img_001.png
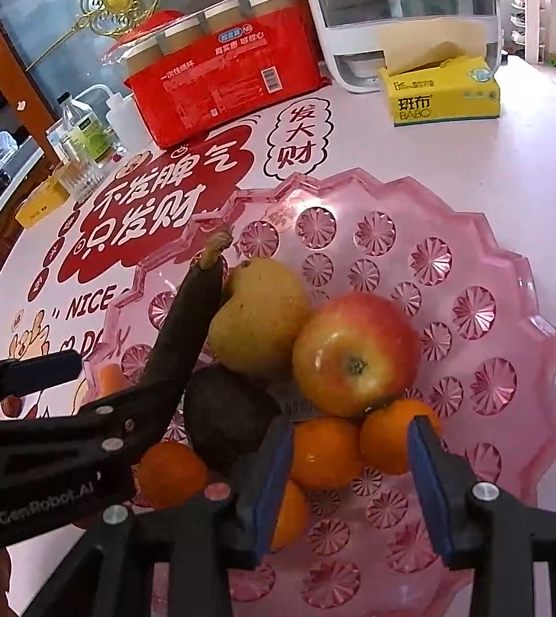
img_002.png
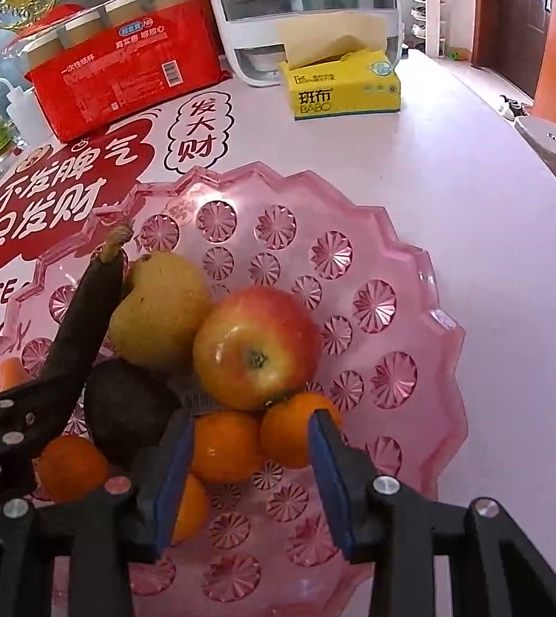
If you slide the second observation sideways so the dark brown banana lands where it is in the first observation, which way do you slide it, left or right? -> Right
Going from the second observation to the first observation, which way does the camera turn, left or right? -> Left
